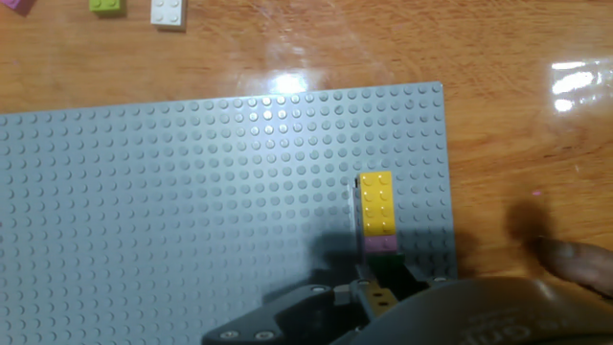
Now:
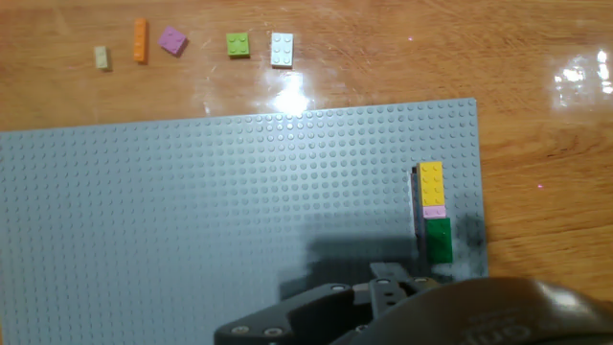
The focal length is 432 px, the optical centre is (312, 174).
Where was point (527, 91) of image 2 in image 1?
[515, 66]
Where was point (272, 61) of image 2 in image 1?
[153, 19]
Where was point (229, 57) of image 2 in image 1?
[96, 16]
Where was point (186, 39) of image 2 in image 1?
out of view
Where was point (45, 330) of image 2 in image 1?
out of view
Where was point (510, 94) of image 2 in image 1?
[491, 70]
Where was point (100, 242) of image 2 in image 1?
out of view
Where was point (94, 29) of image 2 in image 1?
out of view
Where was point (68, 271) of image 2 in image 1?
out of view
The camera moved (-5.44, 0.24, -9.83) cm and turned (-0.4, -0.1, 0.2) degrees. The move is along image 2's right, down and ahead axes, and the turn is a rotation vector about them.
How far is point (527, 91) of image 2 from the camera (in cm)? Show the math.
Same point in image 1: (515, 66)
Lens distortion: small
Without the rotation = (515, 66) rotated by (0.4, 0.1, -0.2) degrees = (516, 62)
Disparity in y = 62 - 91 = -29 px
Pixels from centre = 62 - 174 = -112 px
Depth = (focal length · move down - pixels from centre · move ahead) / disparity = (432 · 0.24 - (-112) · (-9.83)) / (-29) = (103.68 - 1100.96) / (-29) = -997.28 / (-29) = 34.4 cm
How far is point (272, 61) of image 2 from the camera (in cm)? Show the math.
Same point in image 1: (153, 19)
Lens distortion: small
Without the rotation = (153, 19) rotated by (0.4, 0.1, -0.2) degrees = (153, 16)
Disparity in x = 153 - 272 = -119 px
Pixels from centre = 153 - 312 = -159 px
Depth = (focal length · move right - pixels from centre · move ahead) / disparity = (432 · (-5.44) - (-159) · (-9.83)) / (-119) = (-2350.08 - 1562.97) / (-119) = -3913.05 / (-119) = 32.9 cm
